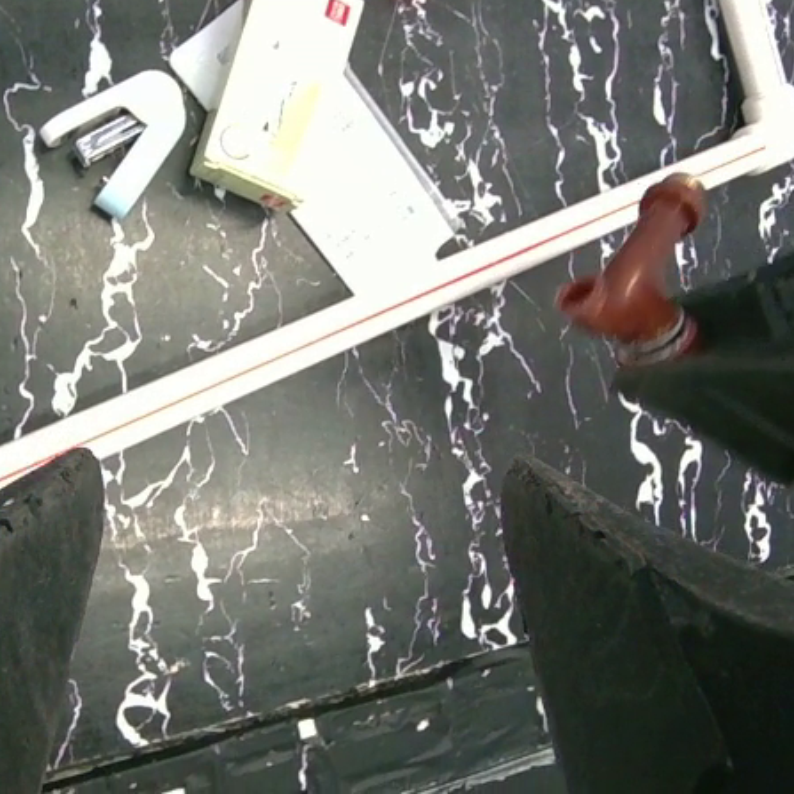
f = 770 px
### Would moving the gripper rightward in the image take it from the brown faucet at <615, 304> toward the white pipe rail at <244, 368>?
no

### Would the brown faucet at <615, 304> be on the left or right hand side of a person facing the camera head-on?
left

